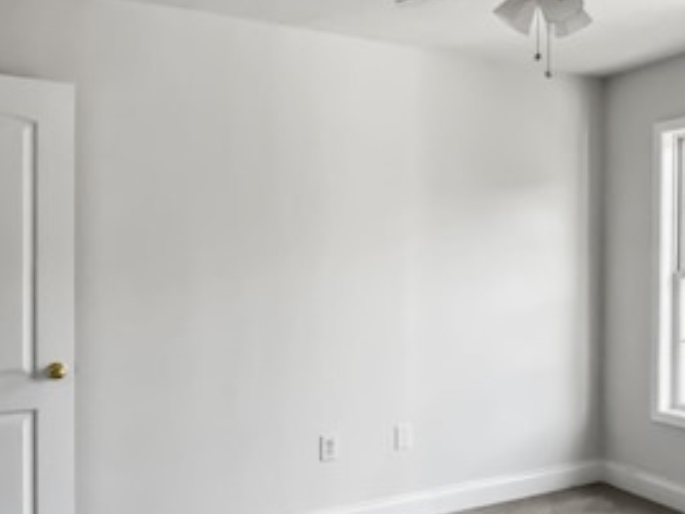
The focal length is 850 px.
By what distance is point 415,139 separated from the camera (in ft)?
14.9

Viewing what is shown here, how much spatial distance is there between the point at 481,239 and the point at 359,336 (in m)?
0.94

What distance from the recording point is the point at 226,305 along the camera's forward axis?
13.1 feet

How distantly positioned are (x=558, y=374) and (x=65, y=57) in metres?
3.01

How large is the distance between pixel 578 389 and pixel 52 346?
2982mm

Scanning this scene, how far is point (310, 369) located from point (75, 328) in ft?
3.60

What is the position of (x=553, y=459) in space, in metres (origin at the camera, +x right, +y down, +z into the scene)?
(1.26, 1.20, 4.84)

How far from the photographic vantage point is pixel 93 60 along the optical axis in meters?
3.81

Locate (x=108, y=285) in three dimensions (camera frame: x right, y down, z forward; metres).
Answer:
(-0.97, 0.14, 3.73)

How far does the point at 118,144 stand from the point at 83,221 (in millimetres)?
361

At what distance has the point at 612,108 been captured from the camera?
200 inches

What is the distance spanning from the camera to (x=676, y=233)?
15.3 feet

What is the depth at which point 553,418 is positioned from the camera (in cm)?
484

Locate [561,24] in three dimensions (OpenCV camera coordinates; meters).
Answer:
(0.71, -0.73, 2.81)

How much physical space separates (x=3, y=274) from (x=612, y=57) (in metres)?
3.21

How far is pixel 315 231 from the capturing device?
13.8 feet

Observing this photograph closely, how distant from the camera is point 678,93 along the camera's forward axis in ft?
15.0

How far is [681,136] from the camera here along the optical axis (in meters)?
4.64

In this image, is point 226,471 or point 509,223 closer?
point 226,471

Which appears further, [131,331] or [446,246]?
[446,246]
